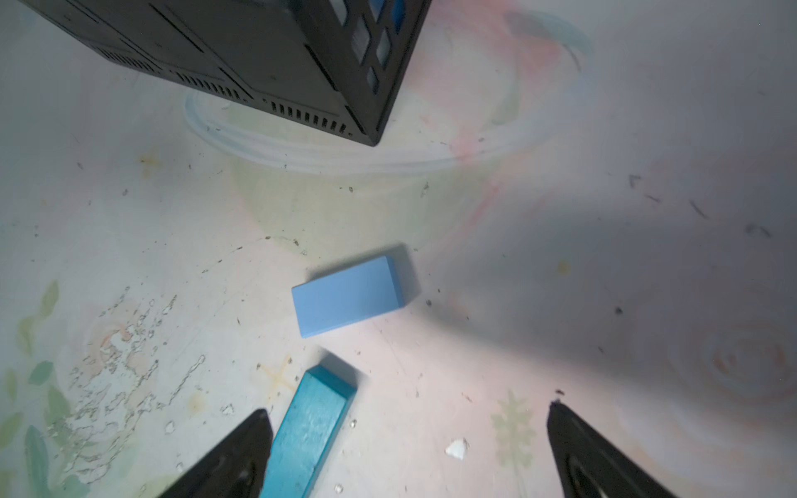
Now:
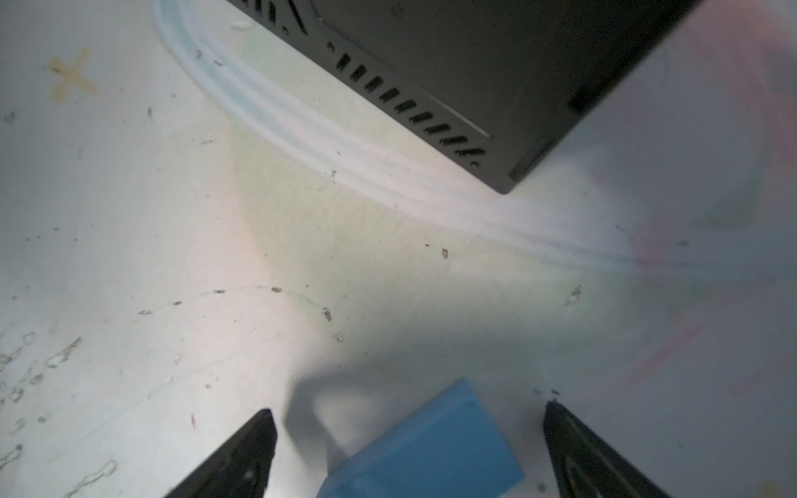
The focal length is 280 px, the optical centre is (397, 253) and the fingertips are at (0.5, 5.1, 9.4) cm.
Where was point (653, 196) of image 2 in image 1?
[457, 119]
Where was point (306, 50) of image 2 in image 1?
[257, 106]
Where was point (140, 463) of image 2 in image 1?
[215, 352]
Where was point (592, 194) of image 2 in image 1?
[424, 129]
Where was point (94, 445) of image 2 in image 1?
[192, 349]
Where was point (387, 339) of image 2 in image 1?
[329, 245]
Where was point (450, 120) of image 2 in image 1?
[324, 116]
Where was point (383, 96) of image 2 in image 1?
[297, 115]
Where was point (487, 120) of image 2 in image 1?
[332, 108]
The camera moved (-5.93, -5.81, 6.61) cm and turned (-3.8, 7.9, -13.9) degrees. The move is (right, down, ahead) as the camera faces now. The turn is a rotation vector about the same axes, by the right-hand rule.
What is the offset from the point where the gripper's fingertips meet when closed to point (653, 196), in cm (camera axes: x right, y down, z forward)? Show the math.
In image 1: (457, 119)
Lens distortion: small
Corrected for the turn = (457, 119) rotated by (3.8, -7.9, 13.9) degrees = (452, 114)
Disparity in x = 452 − 653 = -201 px
Pixels from centre = 452 − 397 = 55 px
Depth = (focal length × move right − pixels from centre × move ahead) ÷ disparity = (280 × (-5.93) − 55 × 6.61) ÷ (-201) = (-1660.4 − 363.55) ÷ (-201) = -2023.95 ÷ (-201) = 10.1 cm
Right of the camera = (x − centre x) × depth ÷ focal length = (653 − 397) × 10.1 ÷ 280 = 9.2 cm
Down from the camera = (y − centre y) × depth ÷ focal length = (196 − 253) × 10.1 ÷ 280 = -2.1 cm
From the fingertips = (right, down, depth) − fingertips = (9.2, -2.1, 10.1) − (0.5, 5.1, 9.4) = (8.7, -7.2, 0.7) cm
Would closing now pinch that exact spot? no
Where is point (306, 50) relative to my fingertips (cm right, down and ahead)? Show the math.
In image 1: (257, 106)
Lens distortion: small
Corrected for the turn = (257, 106) rotated by (3.8, -7.9, 13.9) degrees = (246, 30)
Disparity in x = 246 − 306 = -60 px
Pixels from centre = 246 − 397 = -151 px
Depth = (focal length × move right − pixels from centre × move ahead) ÷ disparity = (280 × (-5.93) − (-151) × 6.61) ÷ (-60) = (-1660.4 − (-998.11)) ÷ (-60) = -662.29 ÷ (-60) = 11.0 cm
Right of the camera ≈ -3.6 cm
Down from the camera ≈ -7.5 cm
From the fingertips = (right, down, depth) − fingertips = (-3.6, -7.5, 11.0) − (0.5, 5.1, 9.4) = (-4.1, -12.6, 1.6) cm
Would closing now pinch that exact spot? no
